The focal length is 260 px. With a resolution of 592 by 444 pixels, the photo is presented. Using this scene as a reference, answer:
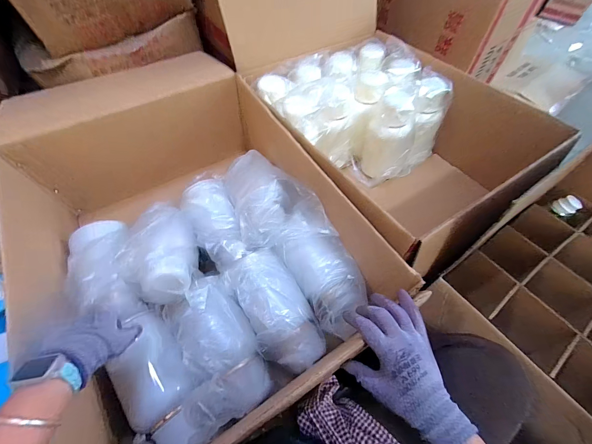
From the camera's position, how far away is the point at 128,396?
1.451 feet

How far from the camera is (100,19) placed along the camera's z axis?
2.239ft

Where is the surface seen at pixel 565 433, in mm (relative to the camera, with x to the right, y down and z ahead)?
(428, 336, 417)

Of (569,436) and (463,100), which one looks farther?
(463,100)

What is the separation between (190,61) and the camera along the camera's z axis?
30.02 inches

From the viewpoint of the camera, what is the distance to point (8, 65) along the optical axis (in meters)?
0.775

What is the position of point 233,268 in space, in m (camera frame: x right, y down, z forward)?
(-0.130, 0.096, 0.547)

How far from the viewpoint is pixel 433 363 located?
346 mm

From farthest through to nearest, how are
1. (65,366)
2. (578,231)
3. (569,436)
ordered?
(578,231), (569,436), (65,366)

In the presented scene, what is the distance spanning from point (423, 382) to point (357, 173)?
2.176 feet

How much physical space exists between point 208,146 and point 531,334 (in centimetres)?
87.5

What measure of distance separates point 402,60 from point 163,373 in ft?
3.290

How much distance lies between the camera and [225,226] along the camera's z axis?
22.84 inches

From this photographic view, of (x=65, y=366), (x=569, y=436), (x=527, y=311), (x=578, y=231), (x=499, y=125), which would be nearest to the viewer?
(x=65, y=366)

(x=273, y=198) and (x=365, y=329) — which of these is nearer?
(x=365, y=329)

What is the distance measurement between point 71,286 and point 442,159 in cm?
104.0

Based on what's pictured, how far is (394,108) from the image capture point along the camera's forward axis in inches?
26.32

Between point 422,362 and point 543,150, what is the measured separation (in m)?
0.635

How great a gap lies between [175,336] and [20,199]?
408 millimetres

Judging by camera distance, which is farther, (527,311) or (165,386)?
(527,311)

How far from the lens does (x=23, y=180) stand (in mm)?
547

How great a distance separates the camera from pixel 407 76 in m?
0.760

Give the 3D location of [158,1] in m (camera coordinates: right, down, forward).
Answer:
(-0.379, -0.610, 0.726)
